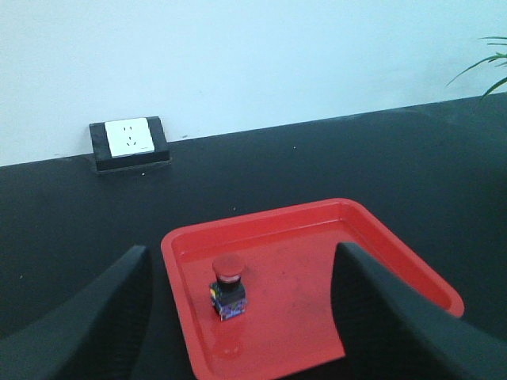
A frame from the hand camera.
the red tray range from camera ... 18.0 inches
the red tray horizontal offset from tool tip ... right 1.9 inches
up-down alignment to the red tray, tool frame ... down 10.7 inches
